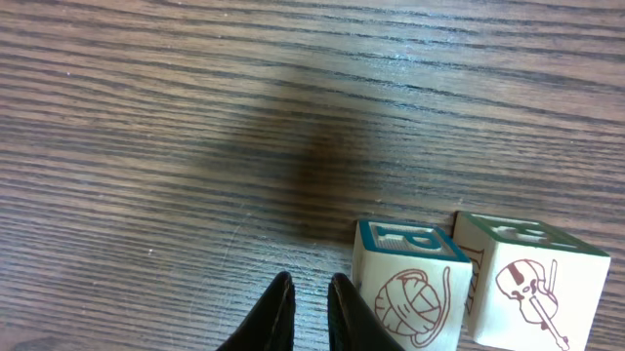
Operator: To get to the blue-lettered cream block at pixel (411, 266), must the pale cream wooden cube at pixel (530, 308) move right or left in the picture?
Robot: left
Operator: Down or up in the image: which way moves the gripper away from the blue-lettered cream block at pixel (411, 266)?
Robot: down
